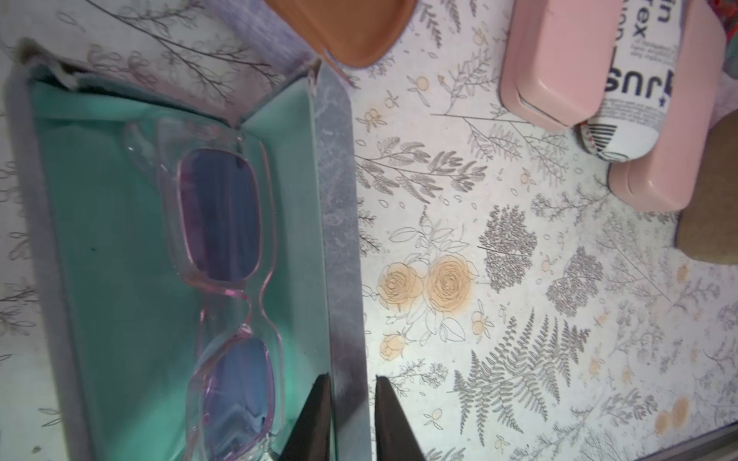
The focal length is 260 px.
closest between the surface at column 558, row 431 and the surface at column 330, row 427:
The surface at column 330, row 427.
closest between the surface at column 608, row 115 and the surface at column 406, row 100:
The surface at column 406, row 100.
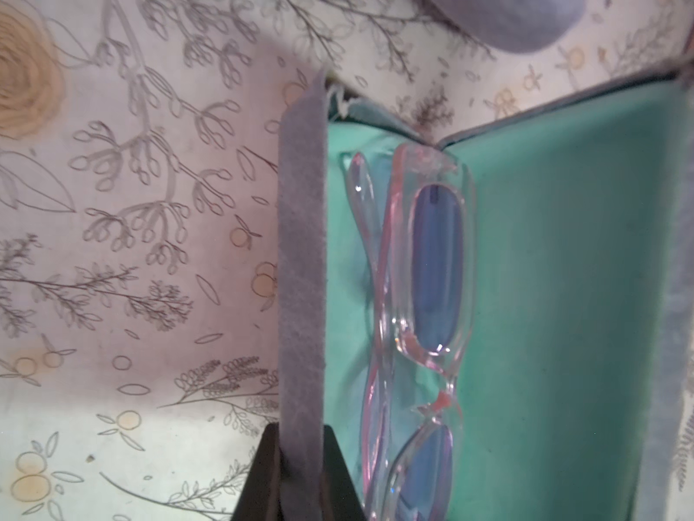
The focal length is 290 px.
closest between the surface at column 110, row 106 and the surface at column 389, row 57:
The surface at column 110, row 106.
closest between the surface at column 302, row 427 and the surface at column 205, row 378:
The surface at column 302, row 427.
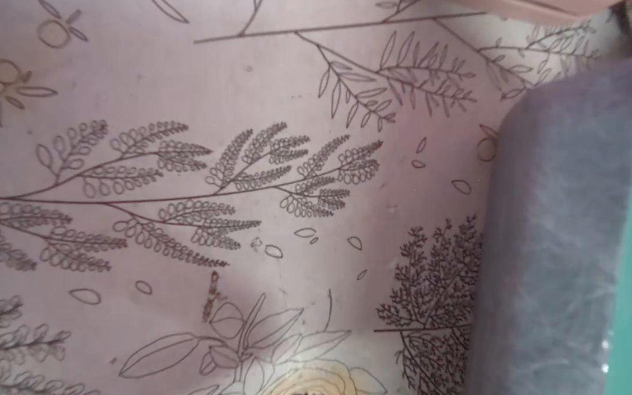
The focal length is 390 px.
closest between the surface at column 172, row 42 and the surface at column 454, row 359:
The surface at column 172, row 42.
